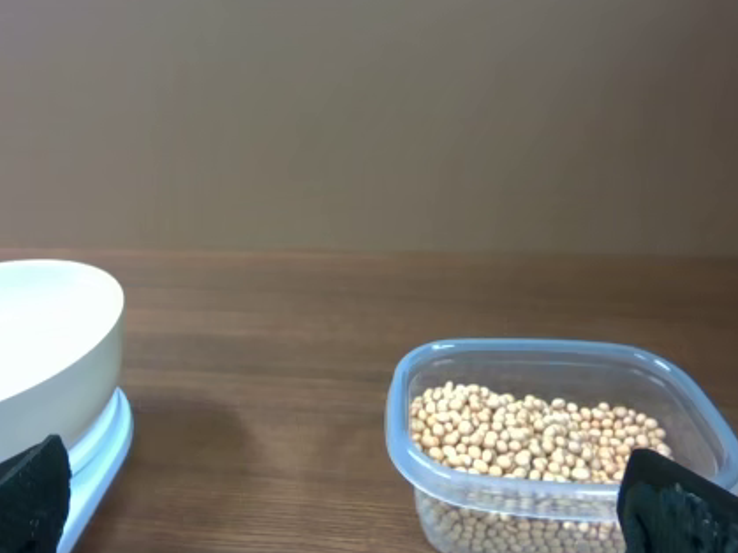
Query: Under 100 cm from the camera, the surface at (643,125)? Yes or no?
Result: Yes
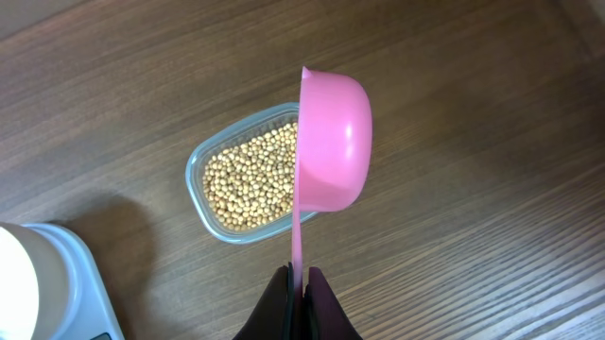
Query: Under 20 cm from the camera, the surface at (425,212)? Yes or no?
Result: No
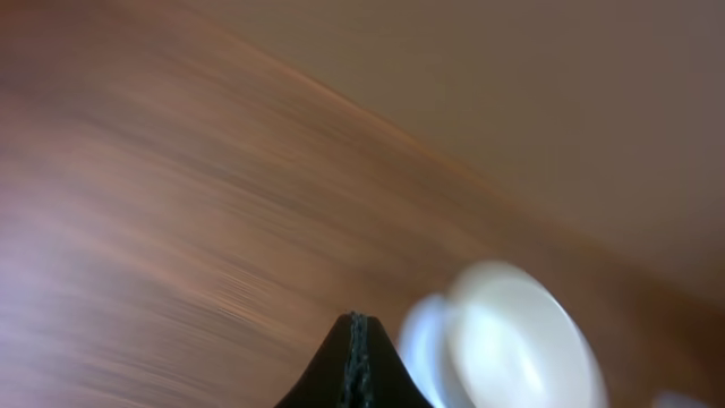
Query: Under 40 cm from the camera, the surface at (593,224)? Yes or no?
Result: No
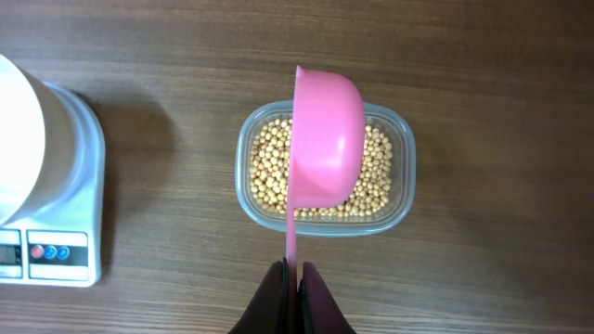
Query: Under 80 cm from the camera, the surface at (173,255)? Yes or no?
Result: Yes
